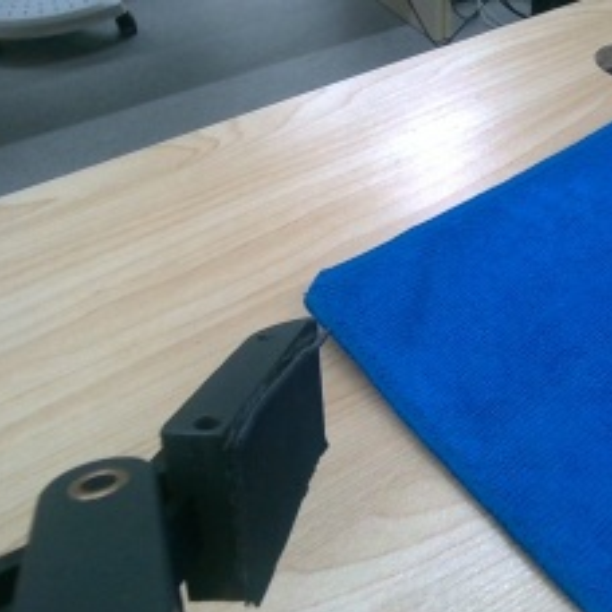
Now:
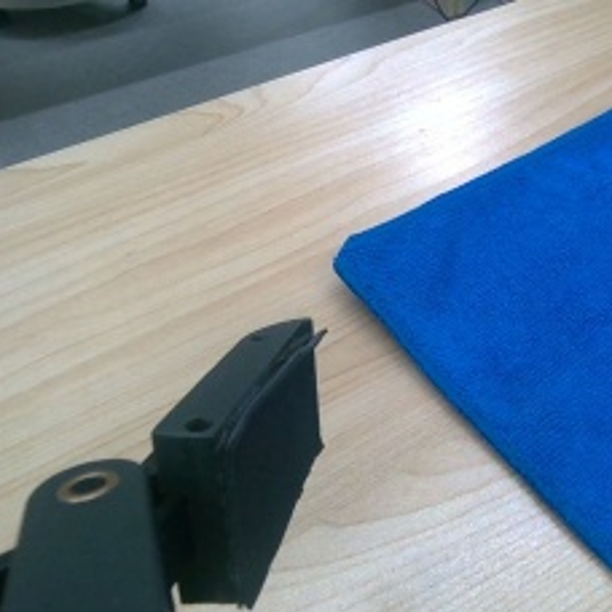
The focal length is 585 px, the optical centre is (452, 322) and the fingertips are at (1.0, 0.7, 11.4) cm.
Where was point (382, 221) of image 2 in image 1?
[354, 255]
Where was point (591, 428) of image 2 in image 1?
[565, 464]
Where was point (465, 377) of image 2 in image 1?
[437, 414]
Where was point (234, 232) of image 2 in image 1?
[206, 267]
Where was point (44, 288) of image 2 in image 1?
[10, 328]
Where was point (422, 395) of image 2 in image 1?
[393, 433]
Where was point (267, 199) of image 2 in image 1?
[239, 234]
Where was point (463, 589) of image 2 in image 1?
out of view
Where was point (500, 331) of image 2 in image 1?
[473, 366]
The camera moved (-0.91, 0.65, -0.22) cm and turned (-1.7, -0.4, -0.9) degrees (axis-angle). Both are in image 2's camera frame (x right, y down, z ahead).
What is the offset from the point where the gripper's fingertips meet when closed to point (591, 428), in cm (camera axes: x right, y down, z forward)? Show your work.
In image 1: (565, 464)
Lens distortion: small
Corrected for the turn = (565, 464) rotated by (1.7, 0.4, 0.9) degrees = (566, 448)
Disparity in x = 566 - 591 = -25 px
Pixels from centre = 566 - 452 = 114 px
Depth = (focal length * move right - pixels from centre * move ahead) / disparity = (585 * (-0.91) - 114 * (-0.22)) / (-25) = (-532.35 - (-25.08)) / (-25) = -507.27 / (-25) = 20.3 cm
Right of the camera = (x - centre x) * depth / focal length = (591 - 452) * 20.3 / 585 = 4.8 cm
Down from the camera = (y - centre y) * depth / focal length = (428 - 322) * 20.3 / 585 = 3.7 cm
From the fingertips = (right, down, depth) - fingertips = (4.8, 3.7, 20.3) - (1.0, 0.7, 11.4) = (3.8, 3.0, 8.9) cm
If I closed now, would that point be between the fingertips? no
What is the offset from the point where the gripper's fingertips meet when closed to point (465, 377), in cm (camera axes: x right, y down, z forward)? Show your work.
In image 1: (437, 414)
Lens distortion: small
Corrected for the turn = (437, 414) rotated by (1.7, 0.4, 0.9) degrees = (440, 396)
Disparity in x = 440 - 465 = -25 px
Pixels from centre = 440 - 452 = -12 px
Depth = (focal length * move right - pixels from centre * move ahead) / disparity = (585 * (-0.91) - (-12) * (-0.22)) / (-25) = (-532.35 - 2.64) / (-25) = -534.99 / (-25) = 21.4 cm
Right of the camera = (x - centre x) * depth / focal length = (465 - 452) * 21.4 / 585 = 0.5 cm
Down from the camera = (y - centre y) * depth / focal length = (377 - 322) * 21.4 / 585 = 2.0 cm
From the fingertips = (right, down, depth) - fingertips = (0.5, 2.0, 21.4) - (1.0, 0.7, 11.4) = (-0.5, 1.3, 10.0) cm
If I closed now, would that point be between the fingertips? no
